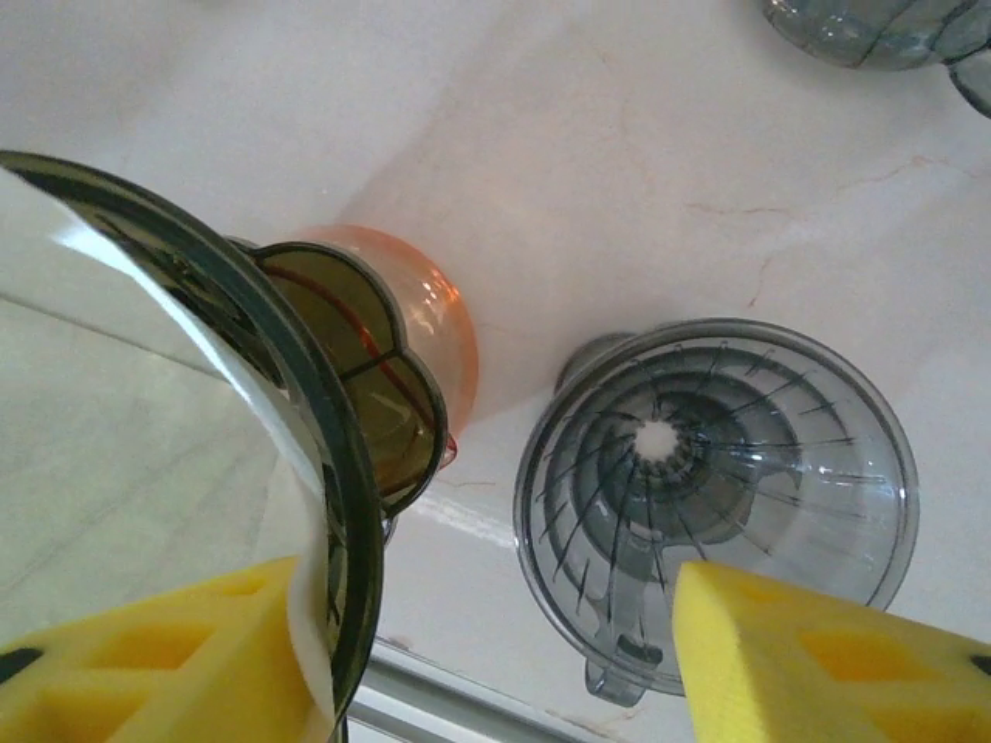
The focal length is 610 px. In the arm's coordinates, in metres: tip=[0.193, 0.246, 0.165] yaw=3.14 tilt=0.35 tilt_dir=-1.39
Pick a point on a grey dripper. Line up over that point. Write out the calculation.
Grey dripper: at (713, 482)
Where the gripper would land: (517, 463)
Gap right in the image ≈ 0.070 m
Gap up in the image ≈ -0.023 m
Image right, in the arm's axes = (cos(yaw), sin(yaw)) = (cos(3.14), sin(3.14)) = (-1.000, 0.002)
Image up, in the arm's axes = (-sin(yaw), cos(yaw)) = (-0.002, -1.000)
Move = gap right · image right + gap up · image up = 0.070 · (-1.000, 0.002) + (-0.023) · (-0.002, -1.000) = (-0.070, 0.023) m
New position = tip + move = (0.193, 0.246) + (-0.070, 0.023) = (0.123, 0.269) m
Length of the move = √((-0.070)² + 0.023²) = 0.074 m
Lined up to begin with (within 0.02 m)? 0.074 ≥ 0.02, so no
